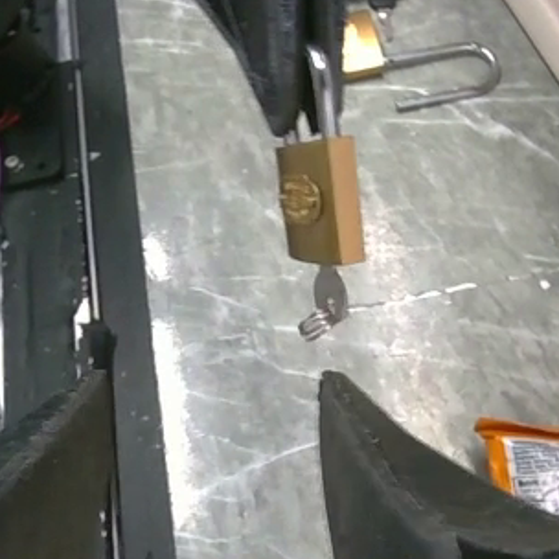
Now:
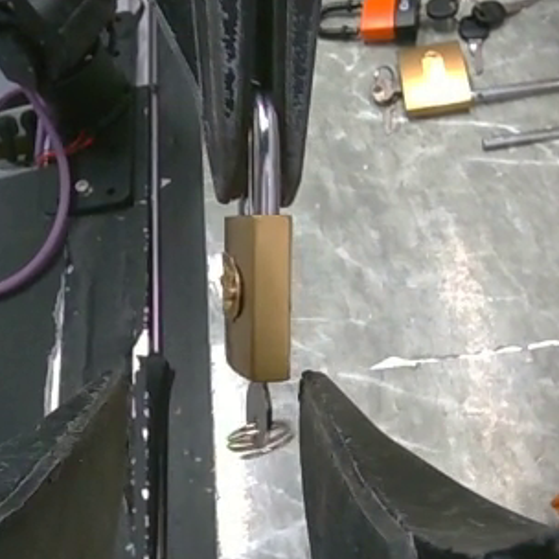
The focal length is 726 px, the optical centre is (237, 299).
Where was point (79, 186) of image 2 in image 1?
[10, 162]
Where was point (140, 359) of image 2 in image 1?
[82, 326]
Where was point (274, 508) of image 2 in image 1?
[222, 456]
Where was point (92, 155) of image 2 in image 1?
[20, 131]
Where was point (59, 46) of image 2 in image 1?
out of view
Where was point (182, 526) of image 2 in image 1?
[135, 482]
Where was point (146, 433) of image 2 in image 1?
hidden
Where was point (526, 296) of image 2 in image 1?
[442, 245]
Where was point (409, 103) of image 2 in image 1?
hidden
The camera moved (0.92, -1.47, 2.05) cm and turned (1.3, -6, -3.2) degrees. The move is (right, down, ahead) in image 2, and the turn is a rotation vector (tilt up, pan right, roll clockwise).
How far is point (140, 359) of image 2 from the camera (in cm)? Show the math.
In image 1: (82, 326)
Lens distortion: small
Corrected for the turn = (82, 326) rotated by (-1.3, 6, 3.2) degrees = (158, 335)
Disparity in y = 335 - 359 = -24 px
Pixels from centre = 335 - 299 = 36 px
Depth = (focal length · move down - pixels from centre · move ahead) / disparity = (726 · (-1.47) - 36 · 2.05) / (-24) = (-1067.22 - 73.8) / (-24) = -1141.02 / (-24) = 47.5 cm
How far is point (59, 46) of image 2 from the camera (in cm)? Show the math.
In image 1: out of view, so can't triangulate
Estimated depth ≈ 47.2 cm
